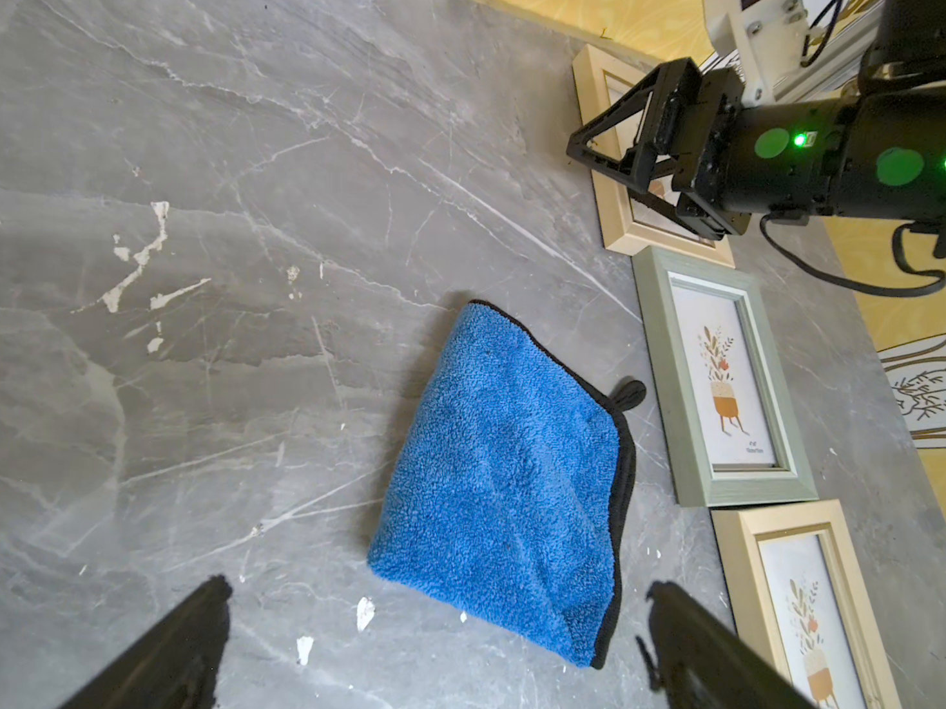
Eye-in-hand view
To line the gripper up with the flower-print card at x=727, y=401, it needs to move 25 centimetres right.
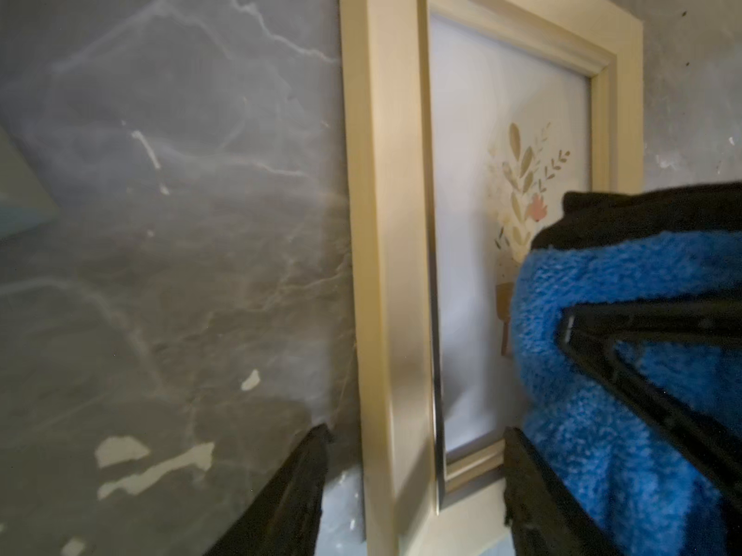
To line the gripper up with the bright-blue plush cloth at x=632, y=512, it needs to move 5 centimetres right.
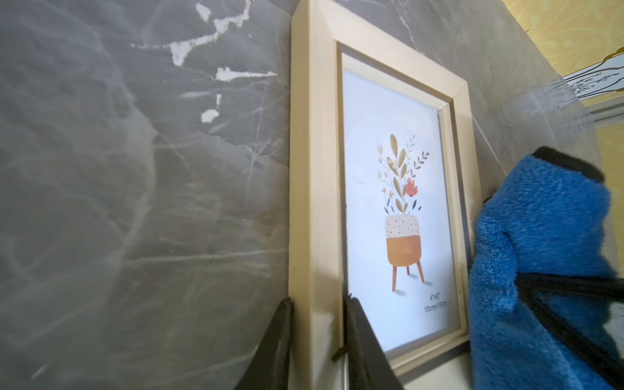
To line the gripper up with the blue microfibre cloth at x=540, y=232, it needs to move 13 centimetres right.
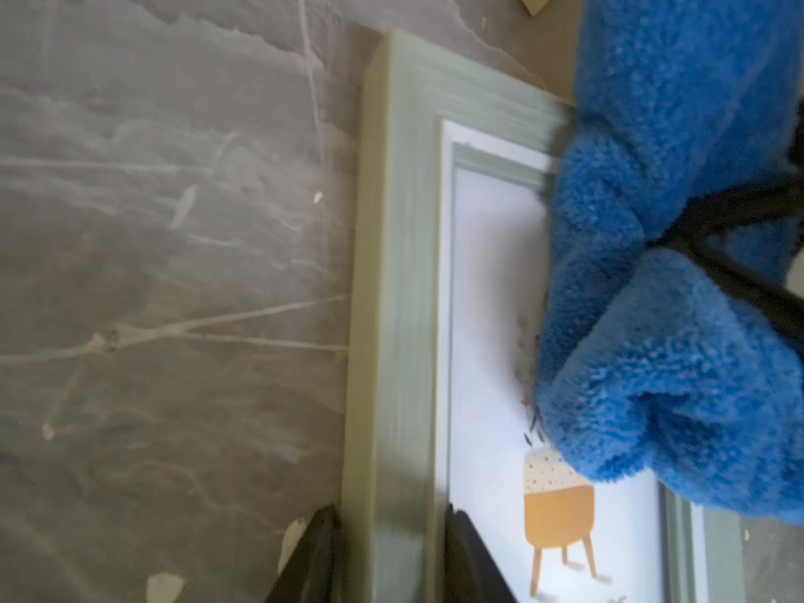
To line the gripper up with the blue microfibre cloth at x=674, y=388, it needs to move 7 centimetres right.
